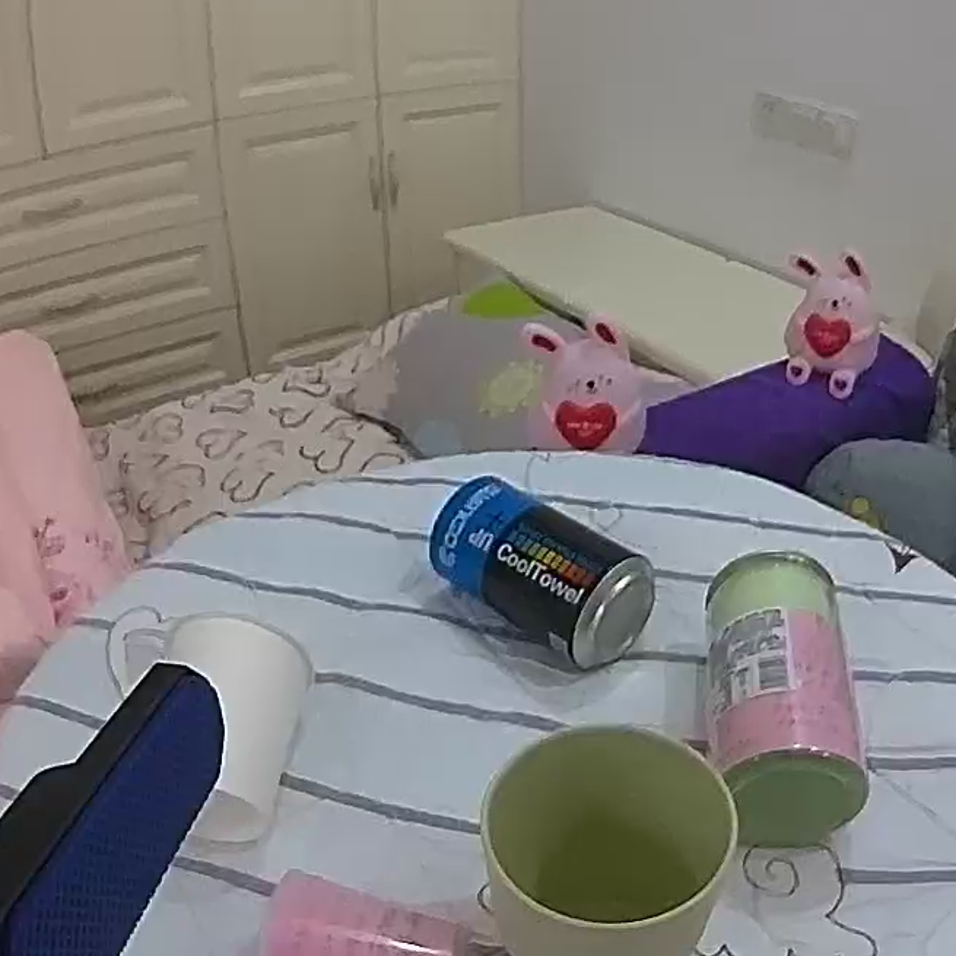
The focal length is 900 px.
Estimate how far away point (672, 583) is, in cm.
51.1
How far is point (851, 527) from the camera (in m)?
0.56
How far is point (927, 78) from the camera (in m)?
1.26
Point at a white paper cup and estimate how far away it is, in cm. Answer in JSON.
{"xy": [254, 666], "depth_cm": 36.5}
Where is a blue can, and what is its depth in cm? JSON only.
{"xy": [562, 581], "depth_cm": 43.4}
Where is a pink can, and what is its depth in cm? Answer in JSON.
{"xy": [781, 705], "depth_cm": 34.6}
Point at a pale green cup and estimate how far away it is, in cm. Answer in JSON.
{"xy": [610, 831], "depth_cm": 30.6}
